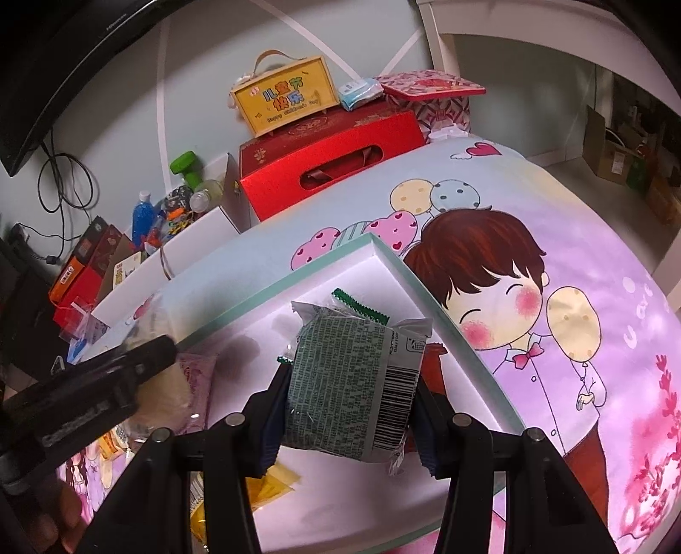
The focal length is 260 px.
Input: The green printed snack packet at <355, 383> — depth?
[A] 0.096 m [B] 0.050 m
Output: [A] 0.096 m
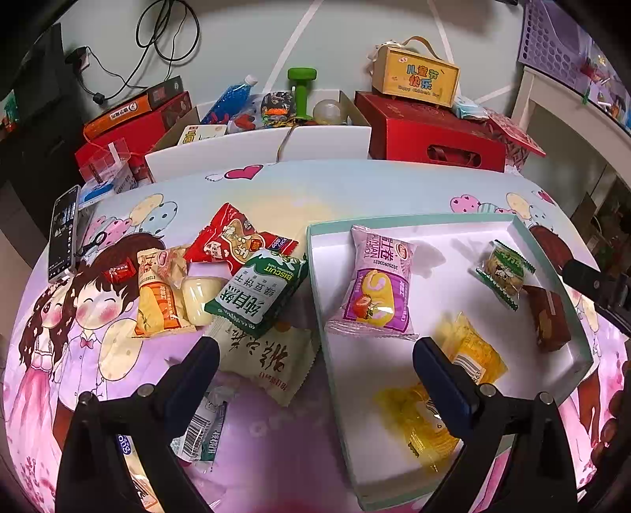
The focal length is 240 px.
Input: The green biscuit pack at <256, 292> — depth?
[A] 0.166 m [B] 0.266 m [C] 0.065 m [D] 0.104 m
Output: [A] 0.166 m
